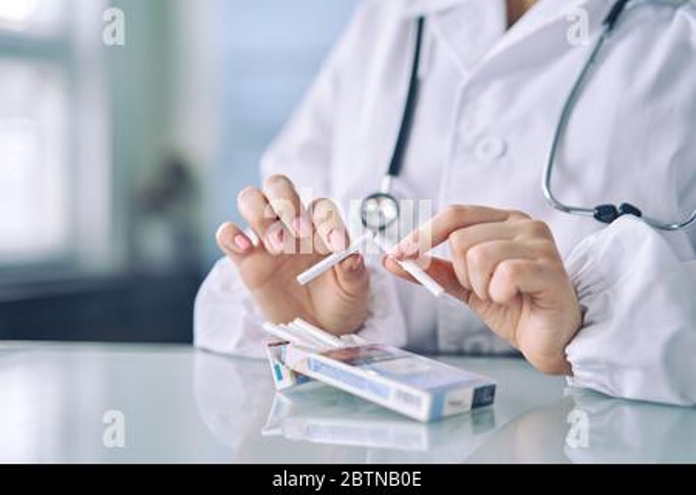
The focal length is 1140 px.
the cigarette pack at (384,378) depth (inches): 17.9
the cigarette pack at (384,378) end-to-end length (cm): 9.3
